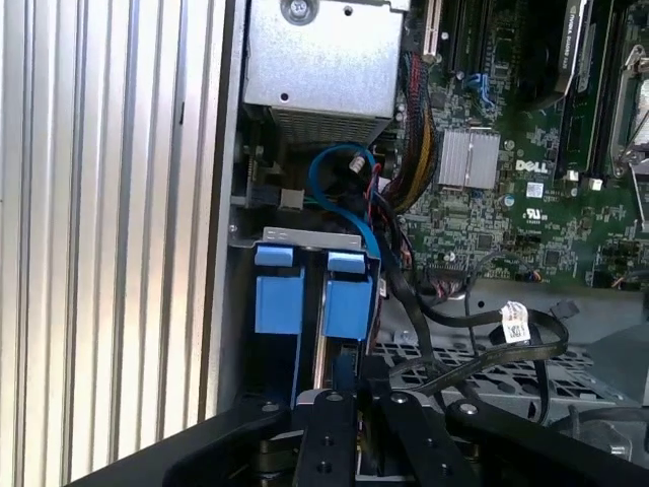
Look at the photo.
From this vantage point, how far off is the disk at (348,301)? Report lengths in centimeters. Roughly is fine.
The distance from the camera to the disk at (348,301) is 18 cm.
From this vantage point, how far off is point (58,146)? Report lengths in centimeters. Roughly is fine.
The distance from the camera to point (58,146) is 32 cm.
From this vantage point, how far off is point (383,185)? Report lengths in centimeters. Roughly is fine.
The distance from the camera to point (383,185) is 27 cm.
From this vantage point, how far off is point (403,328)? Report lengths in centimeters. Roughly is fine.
The distance from the camera to point (403,328) is 34 cm.
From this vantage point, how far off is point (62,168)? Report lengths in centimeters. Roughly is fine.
The distance from the camera to point (62,168) is 32 cm.
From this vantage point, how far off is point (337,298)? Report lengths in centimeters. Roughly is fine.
The distance from the camera to point (337,298) is 18 cm.
